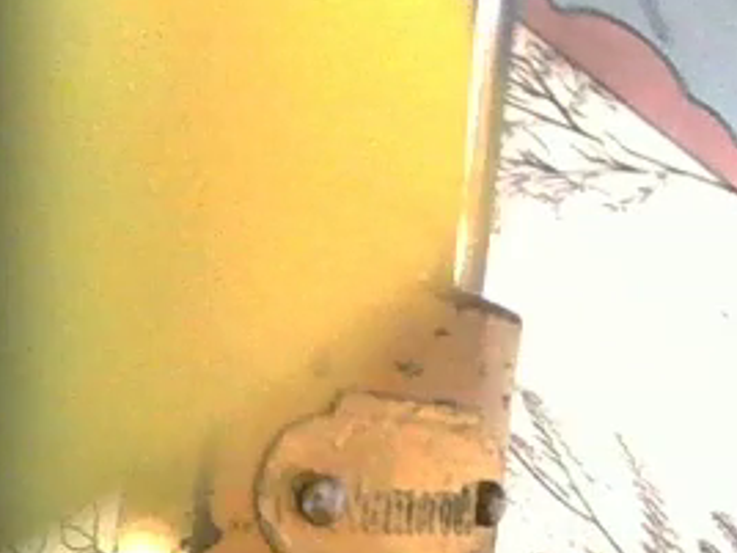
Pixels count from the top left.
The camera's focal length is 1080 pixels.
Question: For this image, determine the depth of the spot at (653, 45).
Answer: Around 4 in.

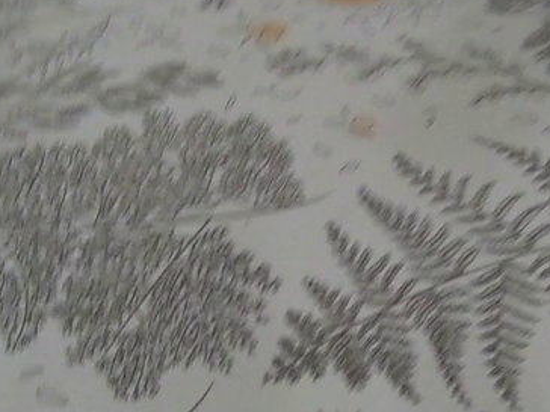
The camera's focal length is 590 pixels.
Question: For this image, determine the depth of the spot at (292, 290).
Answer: Around 7 in.

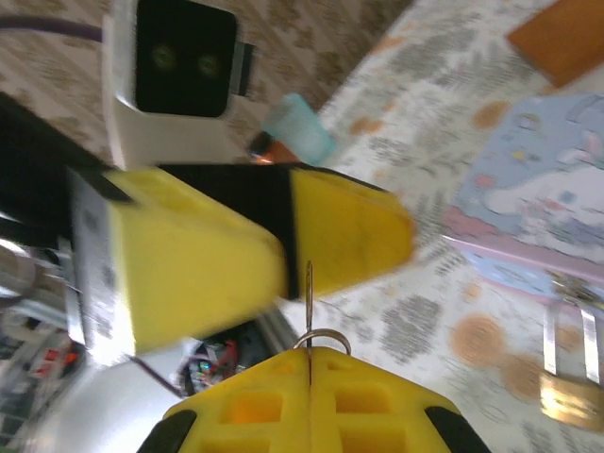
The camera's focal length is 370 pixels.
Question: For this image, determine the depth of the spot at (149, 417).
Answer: Around 20 in.

